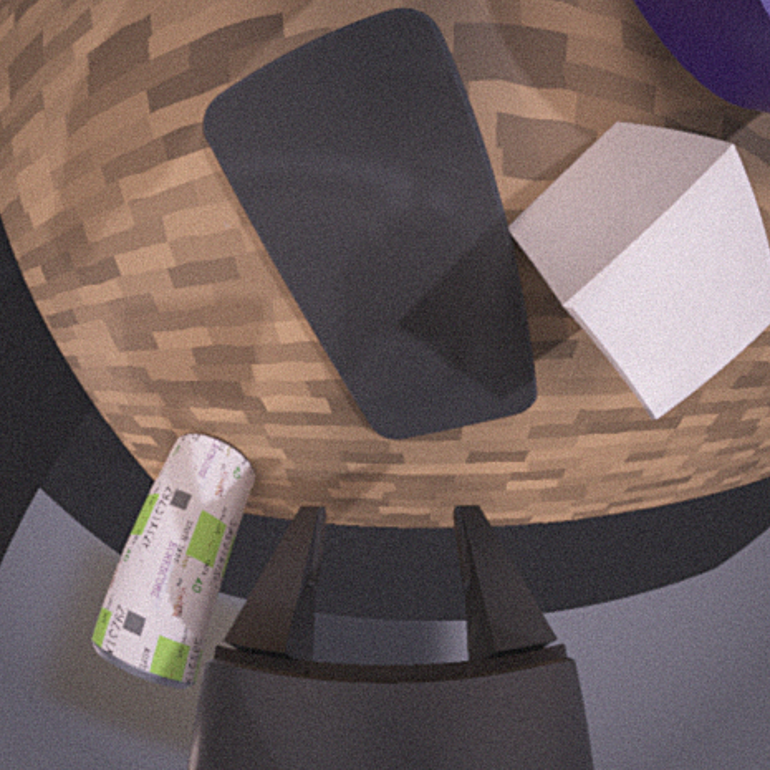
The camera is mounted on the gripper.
Laterally, the phone @ [385, 221] lies away from the gripper tips by 0.2 centimeters left.
Relative to the fingertips, the closer of the spot at pixel [141, 226] and the spot at pixel [227, 426] is the spot at pixel [227, 426].
In this image, the depth of the can @ [176, 563] is roughly 12.0 centimeters.
Projected onto the approach axis, the distance from the fingertips to the spot at pixel [307, 105] comes to 2.7 centimeters.
The along-axis distance from the fingertips to the phone @ [385, 221] works out to 2.9 centimeters.
